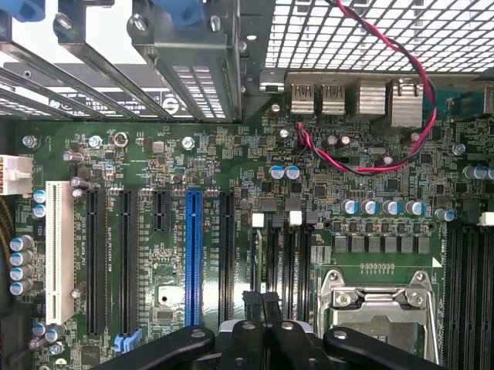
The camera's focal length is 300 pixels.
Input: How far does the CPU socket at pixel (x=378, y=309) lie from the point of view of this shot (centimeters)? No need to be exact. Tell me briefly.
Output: The CPU socket at pixel (x=378, y=309) lies at roughly 19 centimeters from the camera.
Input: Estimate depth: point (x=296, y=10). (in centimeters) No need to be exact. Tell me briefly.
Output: The estimated depth of point (x=296, y=10) from the camera is 10 centimeters.
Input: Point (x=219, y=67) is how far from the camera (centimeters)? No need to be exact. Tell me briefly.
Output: Measured from the camera, point (x=219, y=67) is 10 centimeters away.
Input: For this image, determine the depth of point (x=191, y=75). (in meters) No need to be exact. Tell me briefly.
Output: Relative to the camera, point (x=191, y=75) sits at a depth of 0.11 meters.
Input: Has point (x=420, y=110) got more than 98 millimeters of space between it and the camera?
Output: yep
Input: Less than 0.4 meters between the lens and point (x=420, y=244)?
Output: yep
